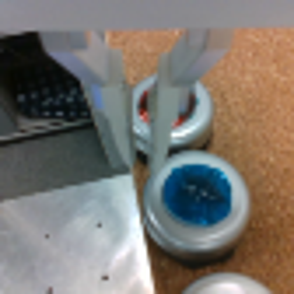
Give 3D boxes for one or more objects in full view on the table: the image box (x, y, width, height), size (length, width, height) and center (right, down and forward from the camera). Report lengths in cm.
- round silver container: [144, 150, 104, 112]; [6.5, 6.3, 4.1]; [3.2, 4.2, 24.0] cm

